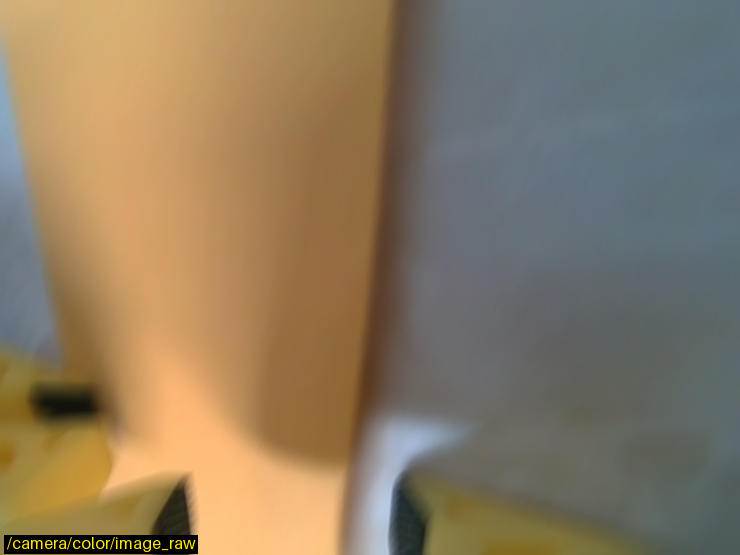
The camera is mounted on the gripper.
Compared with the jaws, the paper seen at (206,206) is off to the left.
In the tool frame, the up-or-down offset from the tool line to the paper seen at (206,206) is 4.4 cm up.
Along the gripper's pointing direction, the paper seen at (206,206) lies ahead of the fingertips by 2.7 cm.
